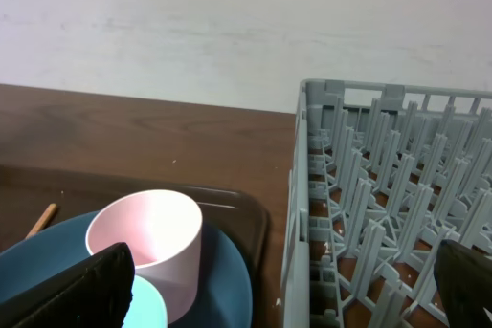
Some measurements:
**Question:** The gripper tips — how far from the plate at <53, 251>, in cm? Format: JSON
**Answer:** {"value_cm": 24.4}

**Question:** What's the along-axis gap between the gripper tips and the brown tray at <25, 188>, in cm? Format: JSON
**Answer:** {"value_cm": 24.6}

